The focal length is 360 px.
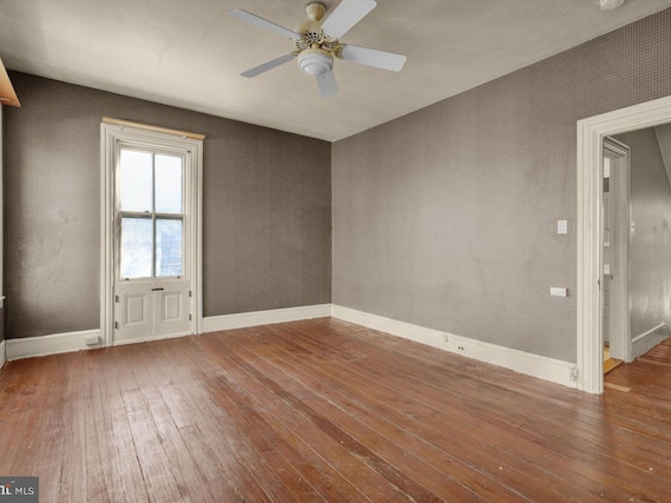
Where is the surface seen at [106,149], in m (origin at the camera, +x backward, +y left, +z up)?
(-4.23, 2.69, 1.21)

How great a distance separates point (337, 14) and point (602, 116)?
2341 millimetres

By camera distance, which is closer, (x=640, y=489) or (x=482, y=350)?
(x=640, y=489)

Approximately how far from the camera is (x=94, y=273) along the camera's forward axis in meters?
4.20

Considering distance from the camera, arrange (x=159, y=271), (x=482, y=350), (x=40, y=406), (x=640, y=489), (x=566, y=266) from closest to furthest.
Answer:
(x=640, y=489) → (x=40, y=406) → (x=566, y=266) → (x=482, y=350) → (x=159, y=271)

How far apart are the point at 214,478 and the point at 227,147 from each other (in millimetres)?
4300

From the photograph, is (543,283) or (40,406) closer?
(40,406)

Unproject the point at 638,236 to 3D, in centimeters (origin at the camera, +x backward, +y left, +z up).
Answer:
(-415, -349, 18)

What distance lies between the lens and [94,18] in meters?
2.83

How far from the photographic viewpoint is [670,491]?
182cm

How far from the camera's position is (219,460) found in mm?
2085

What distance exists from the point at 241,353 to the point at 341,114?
3340mm

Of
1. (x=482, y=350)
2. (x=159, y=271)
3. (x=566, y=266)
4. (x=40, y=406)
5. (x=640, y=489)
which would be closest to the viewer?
(x=640, y=489)

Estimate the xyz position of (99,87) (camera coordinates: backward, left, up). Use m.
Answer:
(-4.18, 2.74, 1.90)

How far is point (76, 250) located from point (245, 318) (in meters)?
2.27

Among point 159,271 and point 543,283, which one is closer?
point 543,283

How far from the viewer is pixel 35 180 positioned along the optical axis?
3.87 meters

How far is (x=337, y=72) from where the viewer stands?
3664 millimetres

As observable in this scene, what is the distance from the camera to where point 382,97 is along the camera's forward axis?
4.27 metres

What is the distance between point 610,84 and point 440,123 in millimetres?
1726

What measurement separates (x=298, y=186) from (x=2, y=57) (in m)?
3.63

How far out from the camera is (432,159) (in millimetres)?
4463

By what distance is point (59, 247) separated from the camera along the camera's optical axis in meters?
4.01
